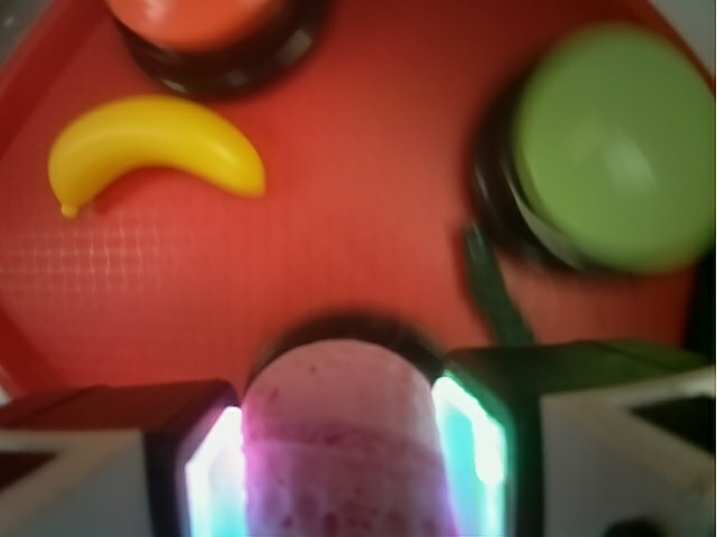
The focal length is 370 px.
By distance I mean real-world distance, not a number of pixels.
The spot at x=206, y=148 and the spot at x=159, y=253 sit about 1.9 inches from each other.
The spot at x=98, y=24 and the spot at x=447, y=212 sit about 6.8 inches from each other.
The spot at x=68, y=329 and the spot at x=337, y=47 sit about 6.6 inches from each other.
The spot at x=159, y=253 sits 6.0 inches from the camera.
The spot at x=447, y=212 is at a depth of 5.6 inches.
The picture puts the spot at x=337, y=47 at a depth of 5.6 inches.
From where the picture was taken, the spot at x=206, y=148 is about 5.2 inches away.
